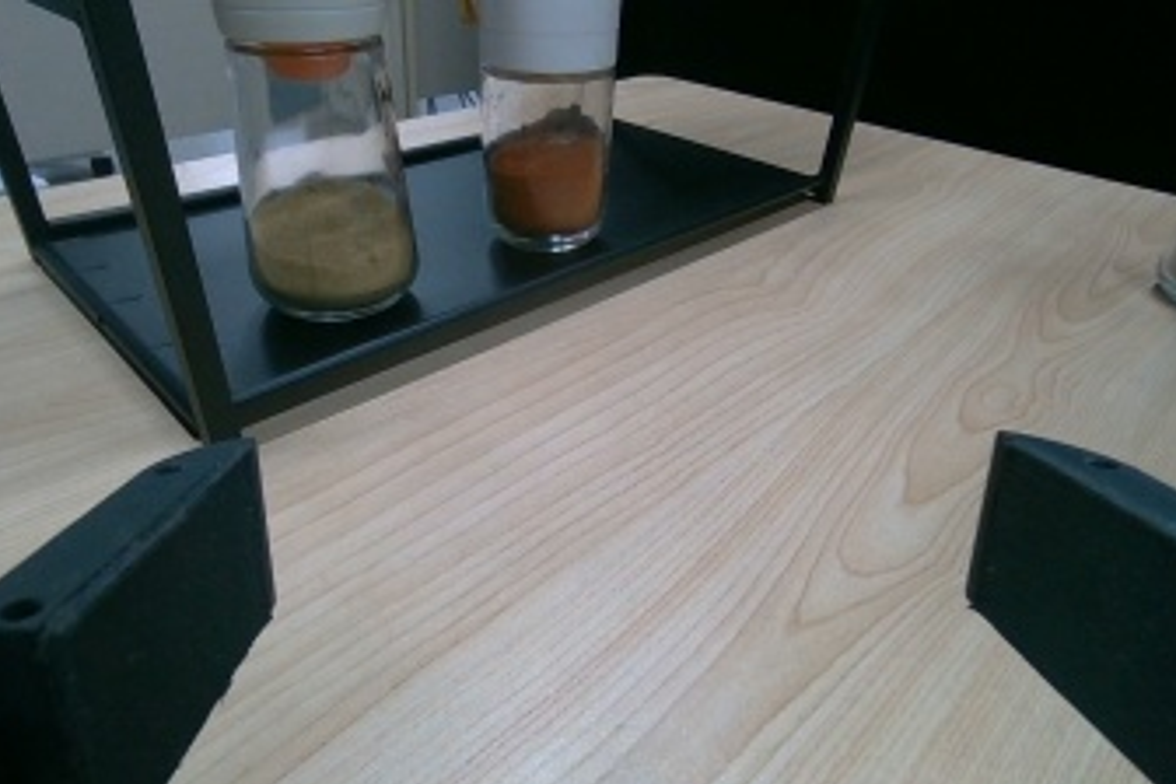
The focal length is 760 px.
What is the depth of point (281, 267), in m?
0.31
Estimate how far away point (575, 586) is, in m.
0.22
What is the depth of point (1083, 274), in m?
0.42
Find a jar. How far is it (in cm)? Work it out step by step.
Pixel: (330, 232)
Endpoints: (240, 166), (397, 146)
Span in the image = sqrt((397 - 240)**2 + (166 - 146)**2) = 158 px
Real span ~ 6.0 cm
Distance from the camera = focal length * real span / span in the image = 760 * 6.0 / 158 = 28.9 cm
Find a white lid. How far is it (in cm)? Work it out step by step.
Pixel: (540, 36)
Endpoints: (481, 36), (614, 36)
Span in the image = 614 - 481 = 133 px
Real span ~ 6.1 cm
Distance from the camera = focal length * real span / span in the image = 760 * 6.1 / 133 = 34.9 cm
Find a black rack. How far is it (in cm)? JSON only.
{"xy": [295, 365], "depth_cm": 30.1}
